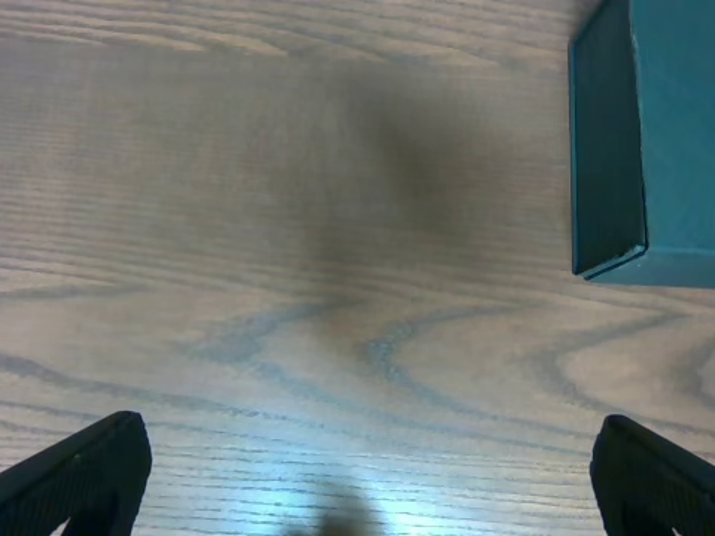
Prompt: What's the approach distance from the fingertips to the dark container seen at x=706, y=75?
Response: 22.1 centimeters.

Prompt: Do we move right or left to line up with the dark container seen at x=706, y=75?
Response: Right.

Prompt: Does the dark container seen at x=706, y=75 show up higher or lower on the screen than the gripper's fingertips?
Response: Higher.

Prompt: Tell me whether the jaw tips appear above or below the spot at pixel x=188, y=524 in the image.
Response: Above.

